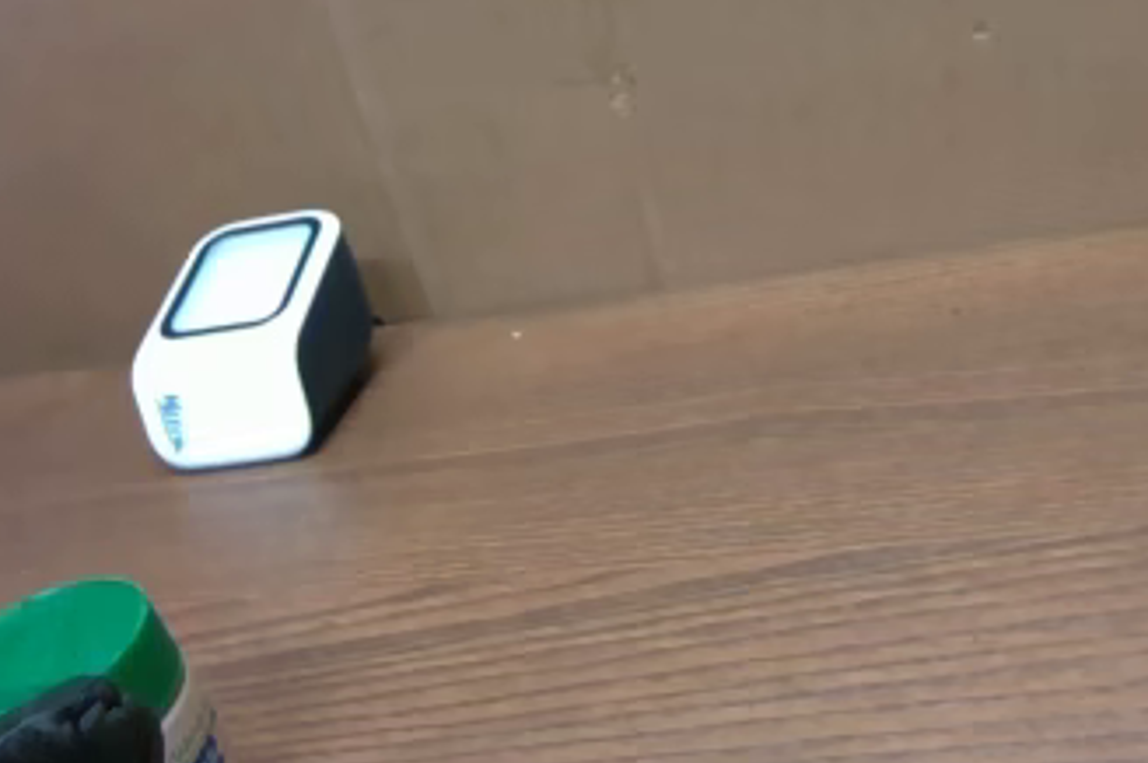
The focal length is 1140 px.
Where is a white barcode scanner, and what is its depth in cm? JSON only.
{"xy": [253, 344], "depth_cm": 54.4}
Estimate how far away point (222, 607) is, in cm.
45.6
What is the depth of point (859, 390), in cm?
50.4
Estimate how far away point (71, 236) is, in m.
0.71
